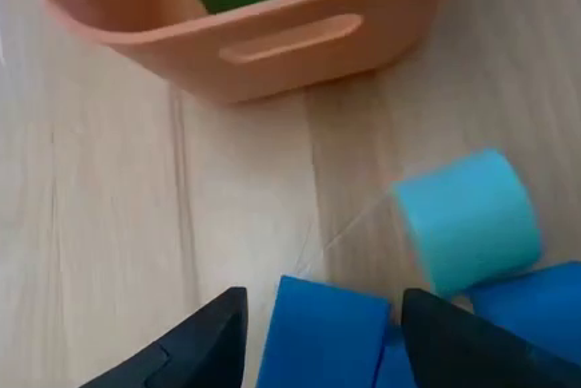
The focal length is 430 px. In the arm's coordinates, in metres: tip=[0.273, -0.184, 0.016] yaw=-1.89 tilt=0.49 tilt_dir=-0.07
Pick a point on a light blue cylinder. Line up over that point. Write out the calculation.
Light blue cylinder: at (468, 224)
Spot straight below the gripper: (324, 313)
Offset right in the image ≈ 0.038 m
Offset up in the image ≈ 0.023 m
Image right, in the arm's axes = (cos(yaw), sin(yaw)) = (cos(-1.89), sin(-1.89)) = (-0.314, -0.949)
Image up, in the arm's axes = (-sin(yaw), cos(yaw)) = (0.949, -0.314)
Move = offset right * image right + offset up * image up = 0.038 * (-0.314, -0.949) + 0.023 * (0.949, -0.314) = (0.010, -0.043) m
Goal = tip + move = (0.273, -0.184) + (0.010, -0.043) = (0.283, -0.227) m
Length of the move = sqrt(0.010^2 + (-0.043)^2) = 0.044 m
Already lined up (within 0.02 m)? 0.044 >= 0.02, so no
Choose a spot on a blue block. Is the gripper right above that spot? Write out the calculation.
Blue block: at (321, 355)
Spot straight below the gripper: (324, 313)
Offset right in the image ≈ -0.002 m
Offset up in the image ≈ -0.011 m
Image right, in the arm's axes = (cos(yaw), sin(yaw)) = (cos(-1.89), sin(-1.89)) = (-0.314, -0.949)
Image up, in the arm's axes = (-sin(yaw), cos(yaw)) = (0.949, -0.314)
Move = offset right * image right + offset up * image up = -0.002 * (-0.314, -0.949) + (-0.011) * (0.949, -0.314) = (-0.010, 0.005) m
Goal = tip + move = (0.273, -0.184) + (-0.010, 0.005) = (0.263, -0.179) m
Length of the move = sqrt((-0.010)^2 + 0.005^2) = 0.011 m
Lined up (within 0.02 m)? 0.011 < 0.02, so yes
